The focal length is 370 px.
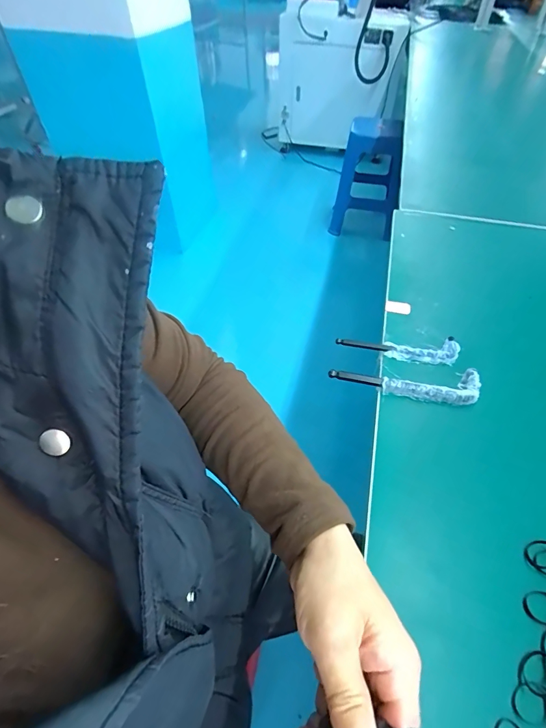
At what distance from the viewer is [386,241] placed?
198.4 cm

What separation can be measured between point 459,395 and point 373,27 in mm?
2552

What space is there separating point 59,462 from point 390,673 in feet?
0.60

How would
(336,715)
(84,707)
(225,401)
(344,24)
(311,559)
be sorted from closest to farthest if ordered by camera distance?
(84,707) < (336,715) < (311,559) < (225,401) < (344,24)

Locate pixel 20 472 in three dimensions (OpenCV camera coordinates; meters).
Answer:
(-0.093, 0.042, 0.138)

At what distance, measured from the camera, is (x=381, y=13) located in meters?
2.13

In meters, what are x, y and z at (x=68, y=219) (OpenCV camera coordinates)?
(-0.068, -0.047, 0.133)

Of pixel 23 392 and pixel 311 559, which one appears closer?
pixel 23 392

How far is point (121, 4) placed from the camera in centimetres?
135.1

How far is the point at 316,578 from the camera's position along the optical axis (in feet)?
0.64

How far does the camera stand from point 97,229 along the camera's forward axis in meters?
0.13

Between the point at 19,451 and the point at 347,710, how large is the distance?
18.6 centimetres

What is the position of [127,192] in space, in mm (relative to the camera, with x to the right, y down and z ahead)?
(-50, -58, 136)

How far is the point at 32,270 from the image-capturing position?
12.8 cm

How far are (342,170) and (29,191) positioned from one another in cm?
249.5

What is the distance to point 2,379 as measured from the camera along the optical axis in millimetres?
131

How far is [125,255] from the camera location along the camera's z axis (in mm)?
133

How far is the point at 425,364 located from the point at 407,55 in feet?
7.71

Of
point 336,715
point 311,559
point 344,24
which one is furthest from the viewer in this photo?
point 344,24

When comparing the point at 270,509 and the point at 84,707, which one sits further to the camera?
the point at 270,509

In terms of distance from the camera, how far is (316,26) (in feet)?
7.16

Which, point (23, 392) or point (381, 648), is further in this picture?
point (381, 648)

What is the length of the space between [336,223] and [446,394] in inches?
77.38
